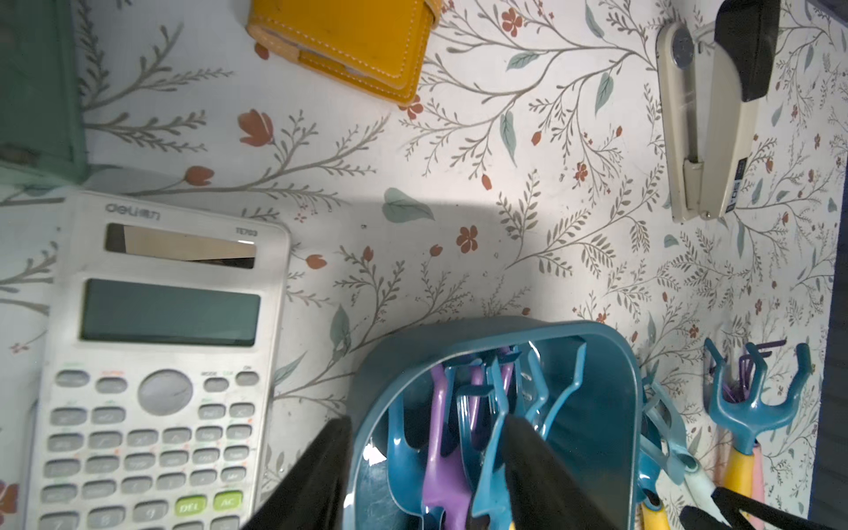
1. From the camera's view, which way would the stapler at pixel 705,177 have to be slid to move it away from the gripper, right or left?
Right.
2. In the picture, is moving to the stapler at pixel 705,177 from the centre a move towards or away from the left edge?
Away from.
